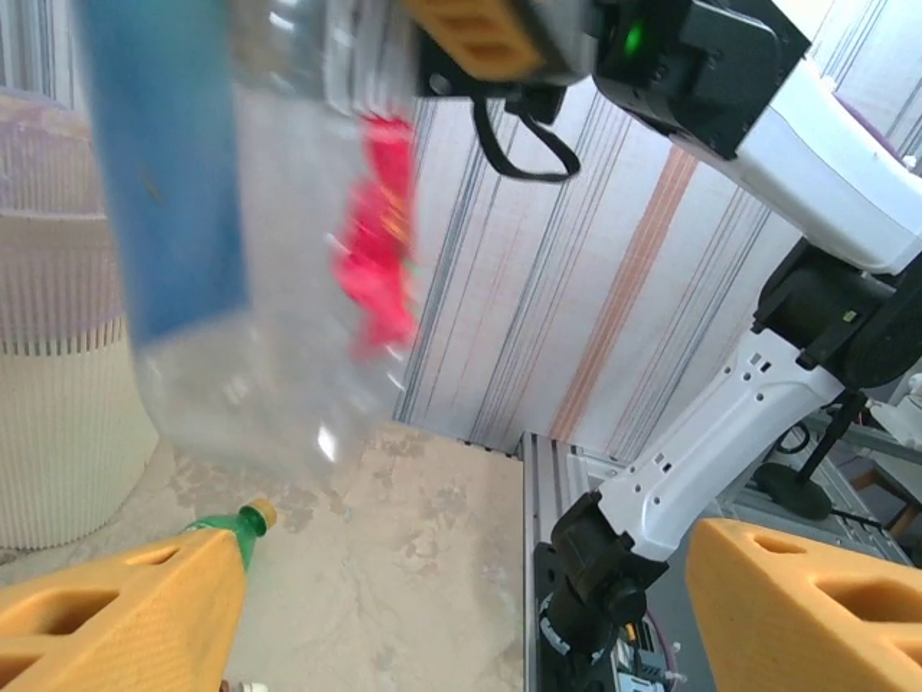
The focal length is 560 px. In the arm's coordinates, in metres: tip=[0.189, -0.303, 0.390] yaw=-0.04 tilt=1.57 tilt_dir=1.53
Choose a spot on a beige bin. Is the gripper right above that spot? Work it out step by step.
Beige bin: at (58, 418)
Spot straight below the gripper: below the picture
Offset right in the picture ≈ -0.236 m
Offset up in the picture ≈ 0.258 m
Picture right, in the arm's axes = (cos(yaw), sin(yaw)) = (cos(-0.04), sin(-0.04)) = (0.999, -0.040)
Picture up, in the arm's axes = (-sin(yaw), cos(yaw)) = (0.040, 0.999)
Move = offset right × picture right + offset up × picture up = -0.236 × (0.999, -0.040) + 0.258 × (0.040, 0.999) = (-0.225, 0.267) m
Target = tip + move = (0.189, -0.303) + (-0.225, 0.267) = (-0.036, -0.036) m
Length of the move = √((-0.225)² + 0.267²) = 0.349 m
Lined up (within 0.02 m)? 0.349 ≥ 0.02, so no
